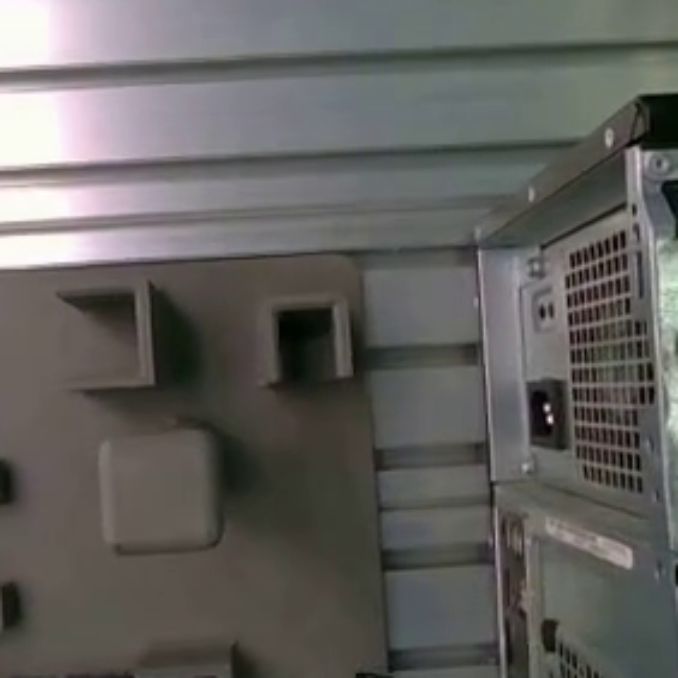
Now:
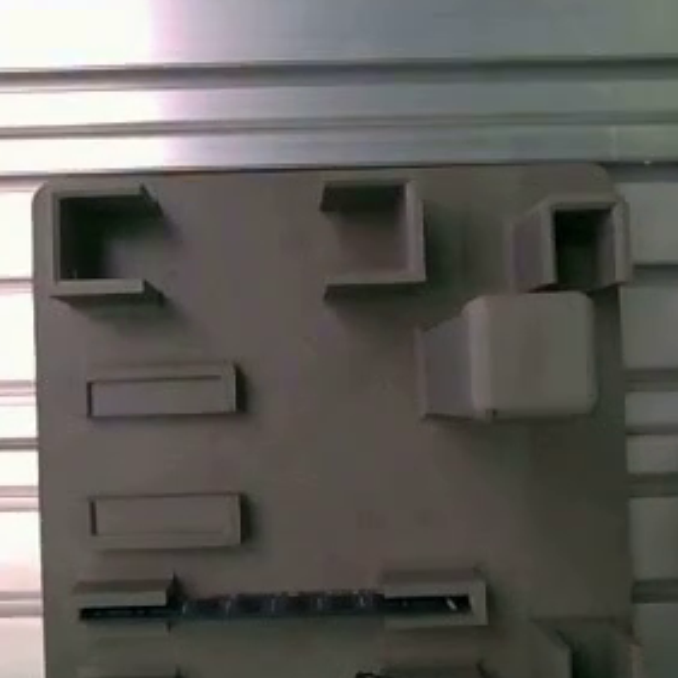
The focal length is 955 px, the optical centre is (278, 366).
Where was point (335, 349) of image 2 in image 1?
[95, 441]
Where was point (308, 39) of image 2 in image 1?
[65, 142]
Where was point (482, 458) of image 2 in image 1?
[239, 540]
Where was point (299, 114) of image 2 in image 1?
[58, 215]
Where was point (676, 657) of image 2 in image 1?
out of view
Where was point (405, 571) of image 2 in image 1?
[169, 651]
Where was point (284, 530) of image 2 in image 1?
[52, 616]
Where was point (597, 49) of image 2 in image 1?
[342, 142]
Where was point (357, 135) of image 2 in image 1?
[114, 233]
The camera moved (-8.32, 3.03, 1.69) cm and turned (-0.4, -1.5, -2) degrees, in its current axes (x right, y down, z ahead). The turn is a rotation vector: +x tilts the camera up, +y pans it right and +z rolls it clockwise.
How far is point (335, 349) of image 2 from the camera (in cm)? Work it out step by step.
Match in image 1: (95, 441)
Lens distortion: small
Corrected for the turn = (95, 441) rotated by (0.4, 1.5, 2) degrees = (119, 428)
Shift in x = 119 - 335 = -216 px
Pixels from centre = 119 - 278 = -159 px
Depth = (focal length · move right - pixels from centre · move ahead) / shift = (955 · (-8.32) - (-159) · 1.69) / (-216) = (-7945.6 - (-268.71)) / (-216) = -7676.89 / (-216) = 35.5 cm
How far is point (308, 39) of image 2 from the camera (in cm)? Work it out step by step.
Match in image 1: (65, 142)
Lens distortion: small
Corrected for the turn = (65, 142) rotated by (0.4, 1.5, 2) degrees = (99, 129)
Shift in x = 99 - 308 = -209 px
Pixels from centre = 99 - 278 = -179 px
Depth = (focal length · move right - pixels from centre · move ahead) / shift = (955 · (-8.32) - (-179) · 1.69) / (-209) = (-7945.6 - (-302.51)) / (-209) = -7643.09 / (-209) = 36.6 cm
